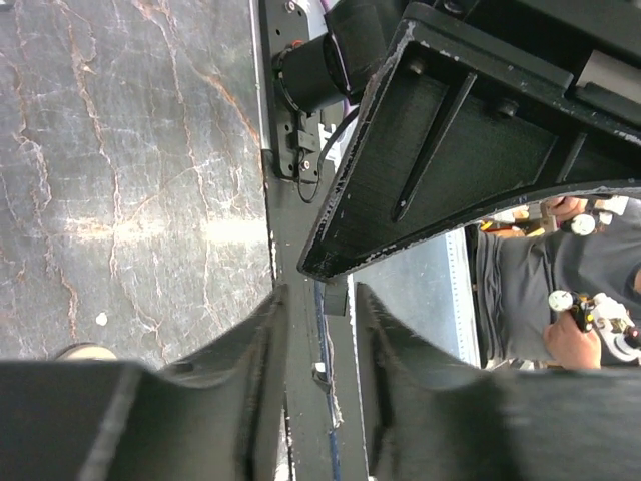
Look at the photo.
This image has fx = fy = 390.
<question>Give me the depth of the spot at pixel <26, 394>. Report lengths in cm. No need to be exact. Reply in plain English.</question>
<answer>Close to 3cm.</answer>
<question>Give me the depth of the spot at pixel <28, 80>. Report lengths in cm. No need to be exact. Reply in plain English.</question>
<answer>Close to 22cm.</answer>
<question>Give me the depth of the spot at pixel <483, 265>. Report lengths in cm. No need to be exact. Reply in plain English.</question>
<answer>Close to 109cm.</answer>
<question>Give me the depth of the spot at pixel <317, 387>. Report lengths in cm. No need to be exact. Reply in plain English.</question>
<answer>Close to 39cm.</answer>
